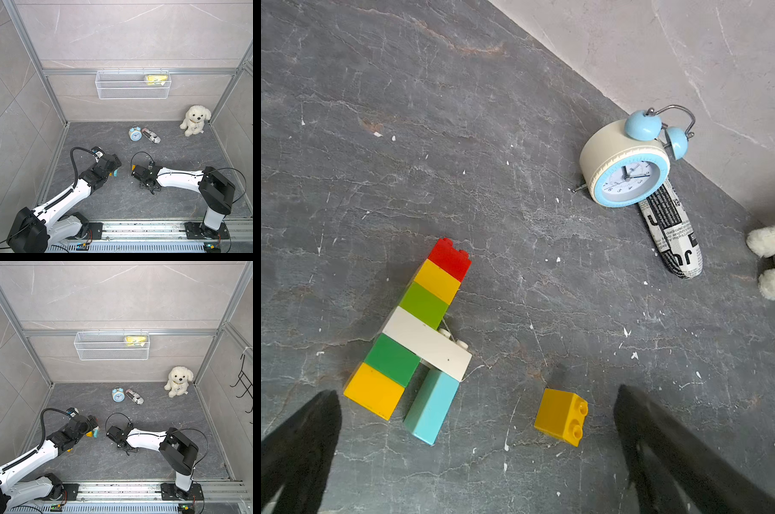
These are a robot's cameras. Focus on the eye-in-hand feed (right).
The estimated width of the loose yellow brick at (562,416) is 3.8 cm.
By my estimate, the lego assembly at (419,326) is 20.0 cm from the camera.
Of the loose yellow brick at (562,416) and the light blue brick at (432,406), the shallower in depth is the light blue brick.
